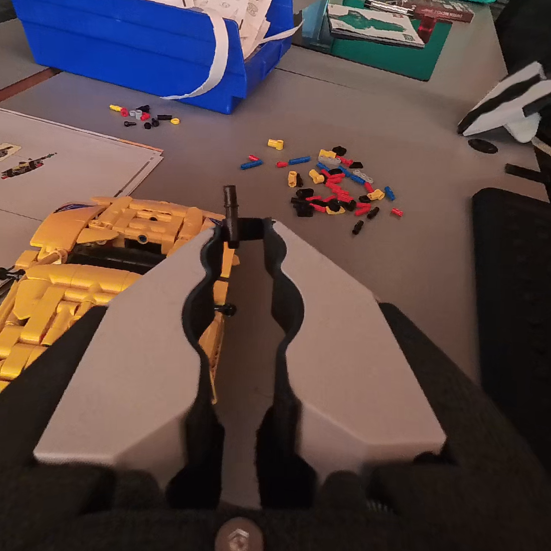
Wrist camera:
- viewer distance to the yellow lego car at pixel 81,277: 7.3 inches
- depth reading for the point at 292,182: 14.9 inches
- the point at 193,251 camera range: 4.5 inches
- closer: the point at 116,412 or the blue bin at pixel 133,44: The point at 116,412
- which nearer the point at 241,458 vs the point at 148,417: The point at 148,417
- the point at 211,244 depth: 4.6 inches
